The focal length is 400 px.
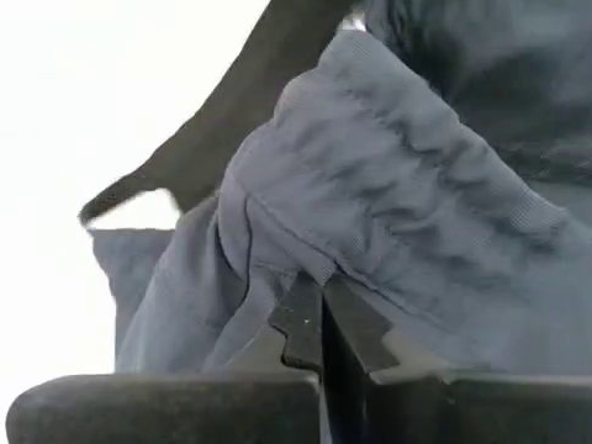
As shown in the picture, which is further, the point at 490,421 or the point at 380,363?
the point at 380,363

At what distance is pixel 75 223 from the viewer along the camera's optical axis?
0.208 m

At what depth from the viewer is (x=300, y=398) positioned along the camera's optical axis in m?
0.034

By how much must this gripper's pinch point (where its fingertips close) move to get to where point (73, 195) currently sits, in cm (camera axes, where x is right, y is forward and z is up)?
(-12.7, 10.2, 3.4)

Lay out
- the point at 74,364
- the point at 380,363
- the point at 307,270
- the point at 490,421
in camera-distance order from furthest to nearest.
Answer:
the point at 74,364 → the point at 307,270 → the point at 380,363 → the point at 490,421

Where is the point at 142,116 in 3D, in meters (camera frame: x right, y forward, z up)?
(-0.088, 0.223, 0.060)

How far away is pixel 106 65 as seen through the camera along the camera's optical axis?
0.769 feet

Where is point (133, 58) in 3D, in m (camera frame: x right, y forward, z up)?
(-0.098, 0.235, 0.098)

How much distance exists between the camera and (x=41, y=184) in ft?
0.704

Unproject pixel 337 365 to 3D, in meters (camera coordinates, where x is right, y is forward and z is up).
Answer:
(0.008, 0.078, -0.028)

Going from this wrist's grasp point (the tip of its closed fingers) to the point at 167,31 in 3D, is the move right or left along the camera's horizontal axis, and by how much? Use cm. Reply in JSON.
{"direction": "left", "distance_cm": 8.4}

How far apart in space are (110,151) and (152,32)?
8.1cm

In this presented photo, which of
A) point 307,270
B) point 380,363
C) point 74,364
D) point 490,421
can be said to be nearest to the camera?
point 490,421

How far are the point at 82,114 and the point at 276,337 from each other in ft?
0.706

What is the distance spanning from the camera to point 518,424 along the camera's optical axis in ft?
0.118

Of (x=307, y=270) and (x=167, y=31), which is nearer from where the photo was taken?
(x=307, y=270)

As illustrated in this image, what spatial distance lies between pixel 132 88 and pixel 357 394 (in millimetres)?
221

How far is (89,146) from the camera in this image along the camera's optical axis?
0.220 meters

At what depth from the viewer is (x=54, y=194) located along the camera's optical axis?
213 millimetres

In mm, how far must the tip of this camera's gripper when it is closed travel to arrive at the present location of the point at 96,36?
228

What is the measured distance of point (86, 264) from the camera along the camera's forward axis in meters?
0.201

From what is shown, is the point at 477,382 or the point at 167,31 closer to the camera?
the point at 477,382

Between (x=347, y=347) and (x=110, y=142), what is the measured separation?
199 mm

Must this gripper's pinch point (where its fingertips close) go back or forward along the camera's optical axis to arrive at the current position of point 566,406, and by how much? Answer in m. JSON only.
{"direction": "back", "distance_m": 0.074}

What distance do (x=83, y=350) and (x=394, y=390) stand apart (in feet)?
0.605

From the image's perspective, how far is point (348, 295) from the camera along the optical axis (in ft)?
0.293
